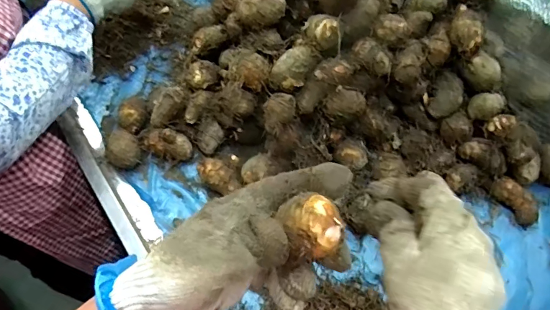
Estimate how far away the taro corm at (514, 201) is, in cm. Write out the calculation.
Opposite edges: (495, 179), (535, 222)
Physical size ~ 7.6 cm
Size in the image = sqrt((535 - 495)**2 + (222 - 179)**2) = 59 px
Focal length ~ 410 px
Depth = focal length * physical size / size in the image = 410 * 7.6 / 59 = 52.8 cm
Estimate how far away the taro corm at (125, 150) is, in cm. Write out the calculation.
Opposite edges: (123, 128), (123, 169)
Physical size ~ 5.5 cm
Size in the image = 169 - 128 = 41 px
Depth = focal length * physical size / size in the image = 410 * 5.5 / 41 = 55.0 cm
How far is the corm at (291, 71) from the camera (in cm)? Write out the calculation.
Opposite edges: (307, 45), (278, 89)
Physical size ~ 6.4 cm
Size in the image = sqrt((307 - 278)**2 + (89 - 45)**2) = 53 px
Depth = focal length * physical size / size in the image = 410 * 6.4 / 53 = 49.5 cm
